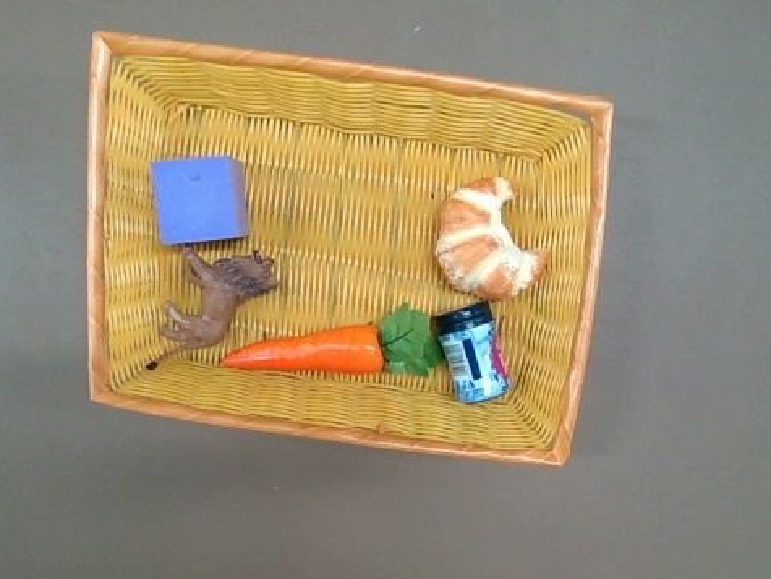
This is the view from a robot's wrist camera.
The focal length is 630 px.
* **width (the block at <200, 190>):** 65 millimeters
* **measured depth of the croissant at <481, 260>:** 498 millimeters
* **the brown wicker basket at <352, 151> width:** 391 millimeters
